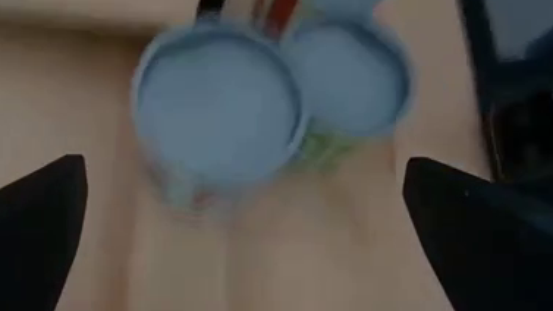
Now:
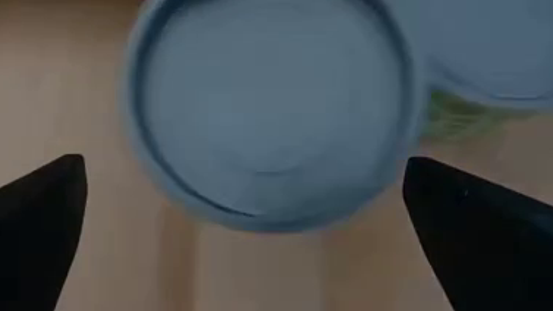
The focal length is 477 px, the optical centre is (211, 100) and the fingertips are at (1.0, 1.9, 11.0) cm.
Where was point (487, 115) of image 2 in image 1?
[334, 143]
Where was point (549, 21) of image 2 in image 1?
[368, 92]
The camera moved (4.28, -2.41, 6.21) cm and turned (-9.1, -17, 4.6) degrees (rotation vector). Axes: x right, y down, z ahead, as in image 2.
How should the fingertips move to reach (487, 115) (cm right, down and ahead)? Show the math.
Match in image 1: (334, 143)
Lens distortion: small
Corrected for the turn = (334, 143) rotated by (9.1, 17, -4.6) degrees = (503, 50)
Disparity in y = 50 − 115 = -65 px
Pixels from centre = 50 − 100 = -50 px
Depth = (focal length × move down − pixels from centre × move ahead) ÷ disparity = (477 × (-2.41) − (-50) × 6.21) ÷ (-65) = (-1149.57 − (-310.5)) ÷ (-65) = -839.07 ÷ (-65) = 12.9 cm
Right of the camera = (x − centre x) × depth ÷ focal length = (487 − 211) × 12.9 ÷ 477 = 7.5 cm
Down from the camera = (y − centre y) × depth ÷ focal length = (115 − 100) × 12.9 ÷ 477 = 0.4 cm
Offset = (right, down, depth) − fingertips = (7.5, 0.4, 12.9) − (1.0, 1.9, 11.0) = (6.5, -1.5, 1.9) cm
Between the fingers? no
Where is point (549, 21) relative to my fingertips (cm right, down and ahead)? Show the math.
Match in image 1: (368, 92)
Lens distortion: small
Corrected for the turn = (368, 92) rotated by (9.1, 17, -4.6) degrees = (548, -14)
Disparity in y = -14 − 21 = -35 px
Pixels from centre = -14 − 100 = -114 px
Depth = (focal length × move down − pixels from centre × move ahead) ÷ disparity = (477 × (-2.41) − (-114) × 6.21) ÷ (-35) = (-1149.57 − (-707.94)) ÷ (-35) = -441.63 ÷ (-35) = 12.6 cm
Right of the camera = (x − centre x) × depth ÷ focal length = (549 − 211) × 12.6 ÷ 477 = 8.9 cm
Down from the camera = (y − centre y) × depth ÷ focal length = (21 − 100) × 12.6 ÷ 477 = -2.1 cm
Offset = (right, down, depth) − fingertips = (8.9, -2.1, 12.6) − (1.0, 1.9, 11.0) = (7.9, -4.0, 1.6) cm
Between the fingers? no
